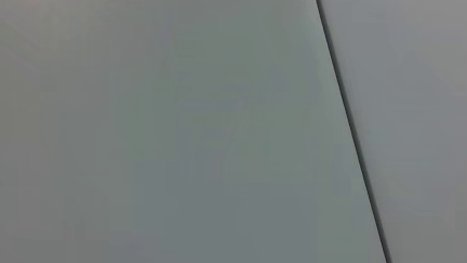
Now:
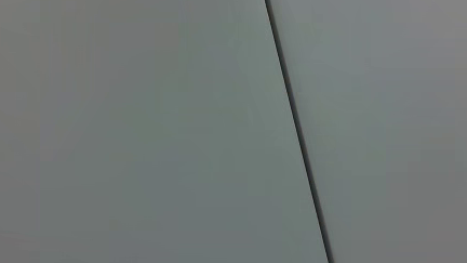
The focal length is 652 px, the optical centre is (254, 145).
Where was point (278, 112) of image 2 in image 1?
[357, 204]
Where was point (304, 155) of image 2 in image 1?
[385, 250]
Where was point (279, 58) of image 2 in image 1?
[356, 149]
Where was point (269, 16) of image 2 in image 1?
[345, 106]
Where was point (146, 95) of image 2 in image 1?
[225, 187]
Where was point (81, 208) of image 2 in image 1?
out of view
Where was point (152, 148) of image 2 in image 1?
[232, 242]
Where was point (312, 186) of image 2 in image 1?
out of view
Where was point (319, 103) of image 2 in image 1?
[399, 196]
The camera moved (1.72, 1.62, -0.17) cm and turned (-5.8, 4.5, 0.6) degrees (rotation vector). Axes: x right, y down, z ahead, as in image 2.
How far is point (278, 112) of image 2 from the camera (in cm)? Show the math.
In image 1: (357, 204)
Lens distortion: small
Without the rotation = (357, 204) rotated by (5.8, -4.5, -0.6) degrees = (305, 137)
Parallax in x = 305 - 278 = 27 px
Pixels from centre = 305 - 254 = 51 px
Depth = (focal length * move right - pixels from centre * move ahead) / parallax = (652 * 1.72 - 51 * (-0.17)) / 27 = (1121.44 - (-8.67)) / 27 = 1130.11 / 27 = 41.9 cm
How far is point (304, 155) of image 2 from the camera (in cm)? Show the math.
In image 1: (385, 250)
Lens distortion: small
Without the rotation = (385, 250) rotated by (5.8, -4.5, -0.6) degrees = (332, 181)
Parallax in x = 332 - 304 = 28 px
Pixels from centre = 332 - 254 = 78 px
Depth = (focal length * move right - pixels from centre * move ahead) / parallax = (652 * 1.72 - 78 * (-0.17)) / 28 = (1121.44 - (-13.26)) / 28 = 1134.7 / 28 = 40.5 cm
